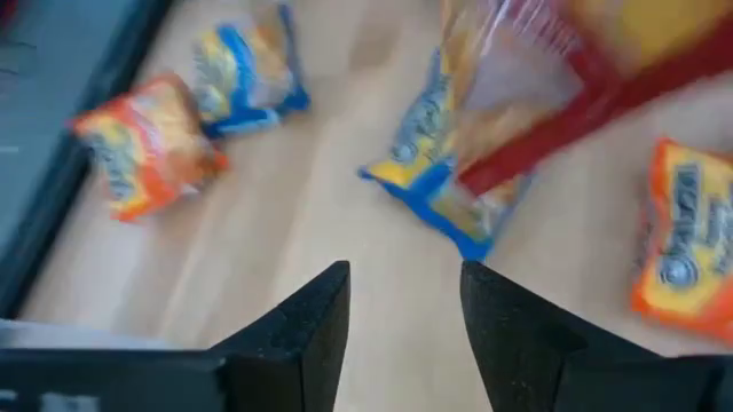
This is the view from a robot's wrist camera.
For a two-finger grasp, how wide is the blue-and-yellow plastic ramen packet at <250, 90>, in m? 0.103 m
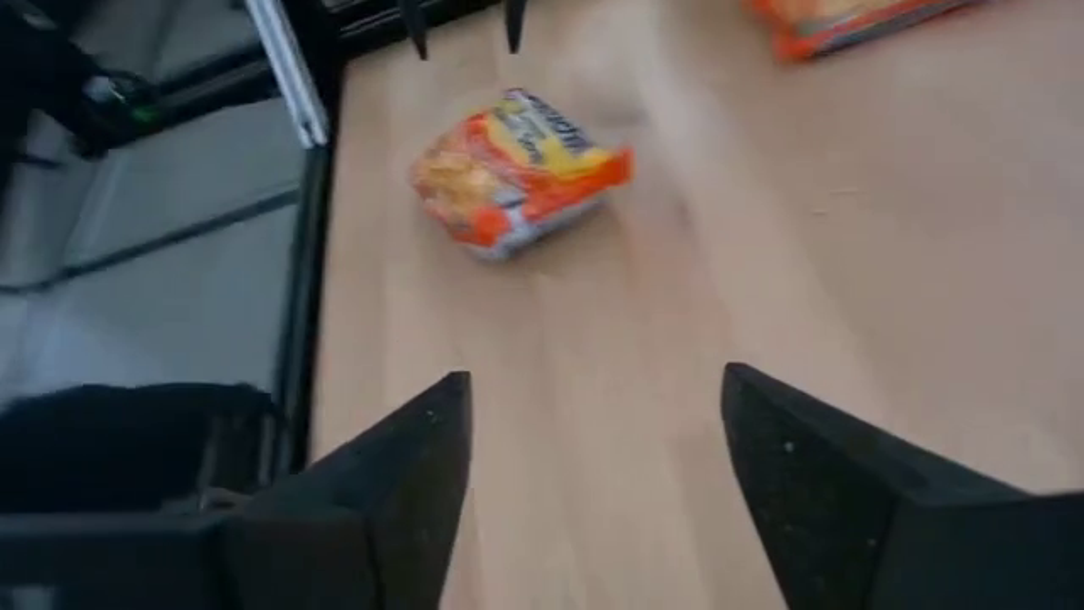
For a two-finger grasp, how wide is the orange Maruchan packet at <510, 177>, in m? 0.094 m
